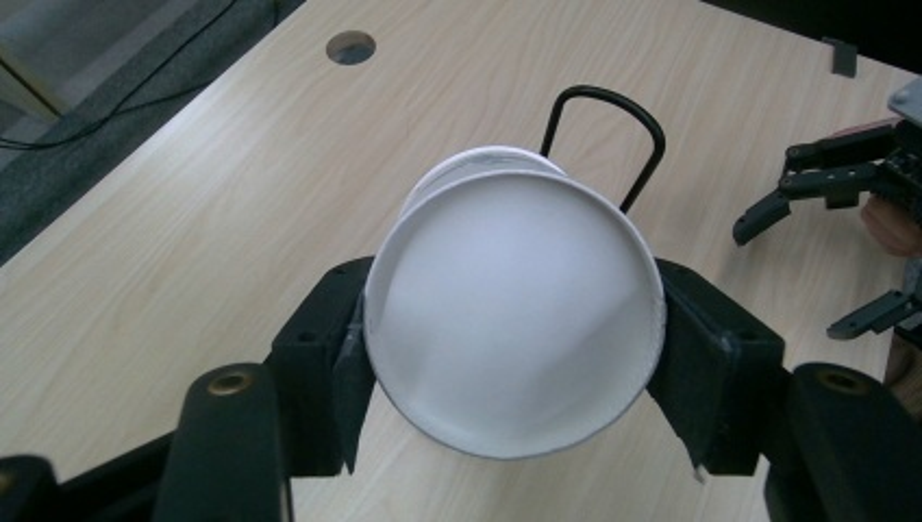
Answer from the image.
What gripper opening do I need for the white paper cup near <516, 305>? Measure in mm. No need to be exact. Leave out the unit.

52

How far away from the viewer does the white paper cup near <516, 305> sit? Measure in mm. No need to be exact. Leave out the unit.

84

